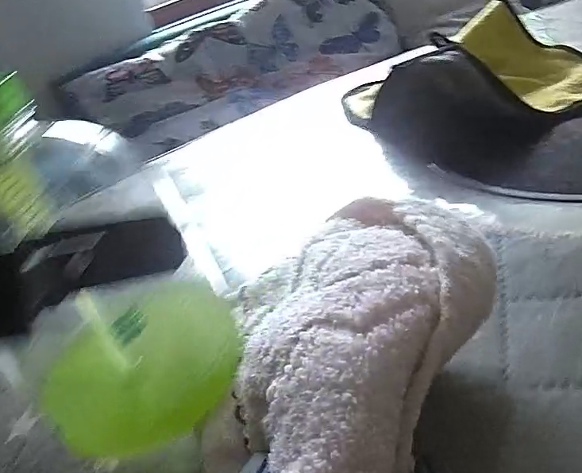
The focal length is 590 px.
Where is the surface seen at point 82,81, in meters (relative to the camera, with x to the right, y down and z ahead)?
(-0.657, -0.500, 1.740)

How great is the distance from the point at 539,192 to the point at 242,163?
25.1 cm

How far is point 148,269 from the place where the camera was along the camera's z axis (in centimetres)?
15.6

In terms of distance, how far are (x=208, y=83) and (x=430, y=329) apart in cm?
176.6

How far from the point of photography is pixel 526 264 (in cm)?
25.0

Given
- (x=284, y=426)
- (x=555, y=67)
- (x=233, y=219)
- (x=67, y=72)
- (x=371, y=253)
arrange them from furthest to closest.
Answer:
(x=67, y=72) > (x=555, y=67) > (x=233, y=219) > (x=371, y=253) > (x=284, y=426)

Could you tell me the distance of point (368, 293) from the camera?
0.135 meters

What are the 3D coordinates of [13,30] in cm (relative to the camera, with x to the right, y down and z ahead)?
(-90.5, -69.4, 170.0)

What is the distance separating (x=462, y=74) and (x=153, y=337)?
1.056 ft

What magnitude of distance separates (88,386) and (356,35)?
1.952 m

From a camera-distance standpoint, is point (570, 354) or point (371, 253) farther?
point (570, 354)

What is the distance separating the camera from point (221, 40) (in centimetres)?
182.0

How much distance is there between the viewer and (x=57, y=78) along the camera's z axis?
1.810m

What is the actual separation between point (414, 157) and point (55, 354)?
11.56 inches

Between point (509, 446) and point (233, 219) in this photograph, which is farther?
point (233, 219)

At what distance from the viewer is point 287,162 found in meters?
0.454

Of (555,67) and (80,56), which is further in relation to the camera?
(80,56)

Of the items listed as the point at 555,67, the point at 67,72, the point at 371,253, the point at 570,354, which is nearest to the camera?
the point at 371,253

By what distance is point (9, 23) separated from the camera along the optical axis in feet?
5.542

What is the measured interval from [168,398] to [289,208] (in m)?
0.222

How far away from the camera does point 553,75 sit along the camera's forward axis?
47.4 centimetres

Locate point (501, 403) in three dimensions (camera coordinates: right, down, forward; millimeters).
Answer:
(71, 56, 186)

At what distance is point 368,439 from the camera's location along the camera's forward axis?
11.3 cm
